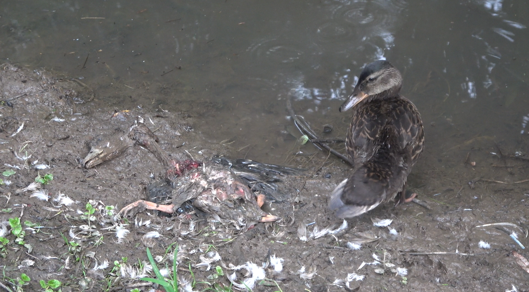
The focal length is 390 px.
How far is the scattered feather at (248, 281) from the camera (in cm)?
276.2
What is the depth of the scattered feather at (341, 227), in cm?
349.8
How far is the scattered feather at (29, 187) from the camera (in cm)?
319.9
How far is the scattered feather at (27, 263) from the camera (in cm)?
250.4
